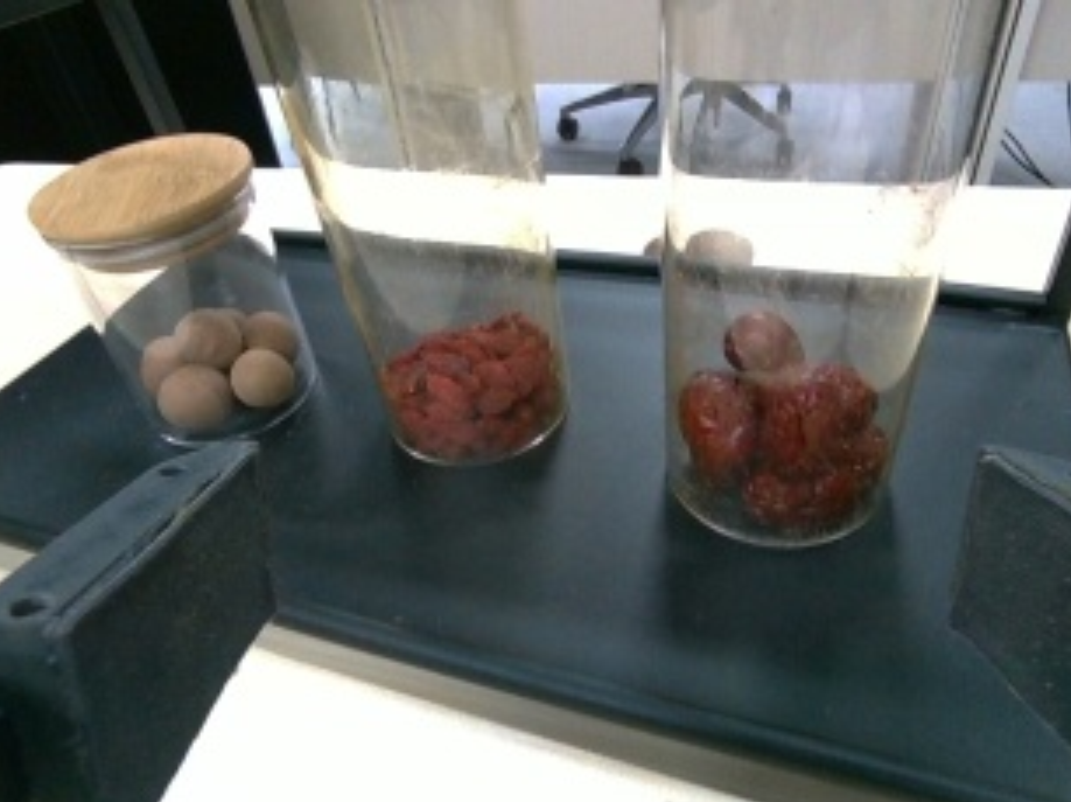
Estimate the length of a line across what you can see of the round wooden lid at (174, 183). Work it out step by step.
Real span ≈ 6.5 cm
Endpoints: (34, 219), (251, 164)
Apparent span = √((251 − 34)² + (219 − 164)²) = 224 px
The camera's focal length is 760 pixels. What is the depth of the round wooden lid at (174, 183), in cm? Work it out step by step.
Distance from the camera = focal length × real span / apparent span = 760 × 6.5 / 224 = 22.1 cm
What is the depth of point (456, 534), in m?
0.23
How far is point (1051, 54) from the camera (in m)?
1.28
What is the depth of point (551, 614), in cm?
20.2
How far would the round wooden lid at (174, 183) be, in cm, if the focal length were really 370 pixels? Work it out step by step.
Distance from the camera = focal length × real span / apparent span = 370 × 6.5 / 224 = 10.7 cm
